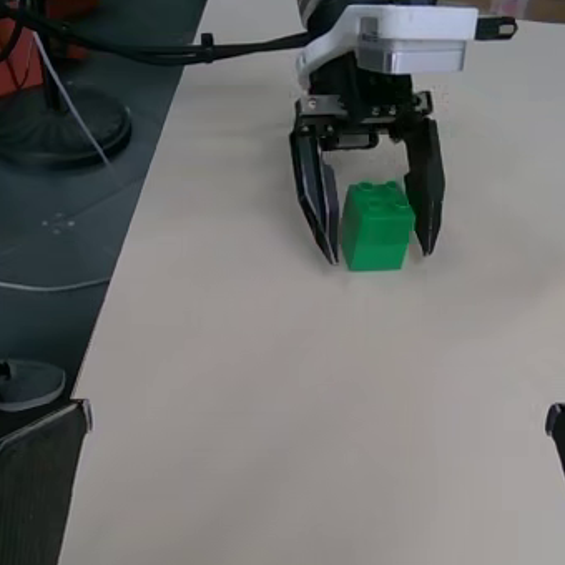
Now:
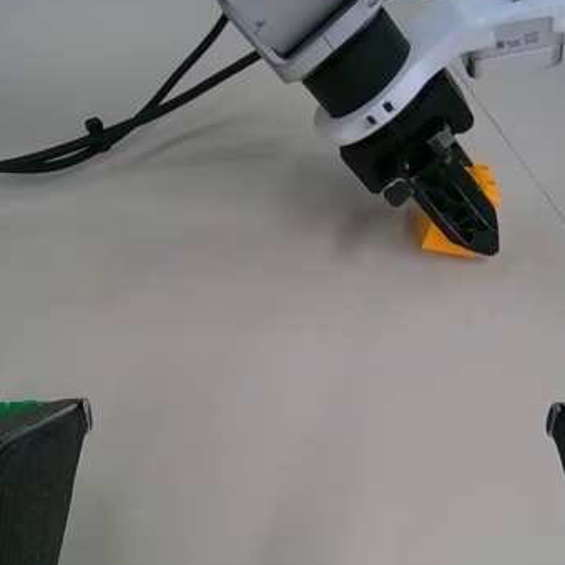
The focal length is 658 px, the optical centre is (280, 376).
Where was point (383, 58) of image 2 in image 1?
moved
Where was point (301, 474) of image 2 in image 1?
[475, 508]
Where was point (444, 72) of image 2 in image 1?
moved
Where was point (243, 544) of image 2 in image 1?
[418, 563]
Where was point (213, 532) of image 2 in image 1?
[392, 548]
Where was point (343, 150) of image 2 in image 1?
moved
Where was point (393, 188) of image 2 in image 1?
moved
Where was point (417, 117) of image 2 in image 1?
moved
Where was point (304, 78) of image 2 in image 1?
moved
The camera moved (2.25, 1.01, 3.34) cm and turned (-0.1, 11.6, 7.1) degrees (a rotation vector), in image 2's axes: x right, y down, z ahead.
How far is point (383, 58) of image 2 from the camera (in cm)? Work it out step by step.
Match in image 1: it moved, so can't triangulate
Estimated depth: about 27.0 cm
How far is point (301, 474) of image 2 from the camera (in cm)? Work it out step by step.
Match in image 1: (475, 508)
Lens distortion: small
Corrected for the turn = (475, 508) rotated by (0.1, -11.6, -7.1) degrees = (351, 486)
Parallax in x = 351 - 301 = 50 px
Pixels from centre = 351 - 280 = 71 px
Depth = (focal length * move right - pixels from centre * move ahead) / parallax = (658 * 2.25 - 71 * 3.34) / 50 = (1480.5 - 237.14) / 50 = 1243.36 / 50 = 24.9 cm
